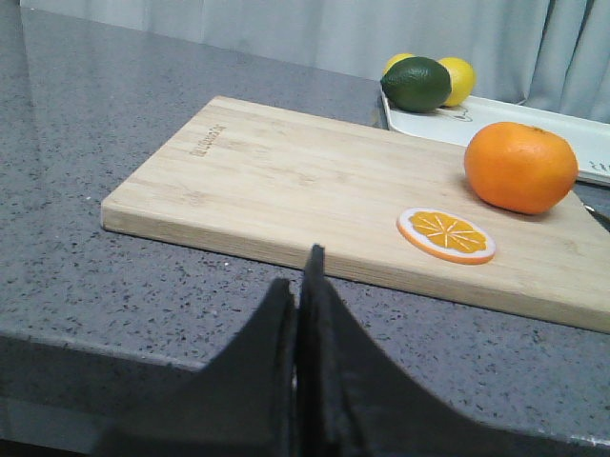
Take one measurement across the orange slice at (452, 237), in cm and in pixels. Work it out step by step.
Real span ≈ 5.8 cm
Endpoints: (398, 219), (494, 252)
Apparent span = √((494 − 398)² + (252 − 219)²) = 102 px
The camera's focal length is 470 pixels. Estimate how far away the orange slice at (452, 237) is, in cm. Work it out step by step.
Depth = focal length × real span / apparent span = 470 × 5.8 / 102 = 26.7 cm
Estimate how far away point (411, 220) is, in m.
0.288
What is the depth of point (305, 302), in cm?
12.0
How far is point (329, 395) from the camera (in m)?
0.073
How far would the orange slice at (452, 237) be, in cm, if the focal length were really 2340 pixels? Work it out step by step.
Depth = focal length × real span / apparent span = 2340 × 5.8 / 102 = 133.1 cm
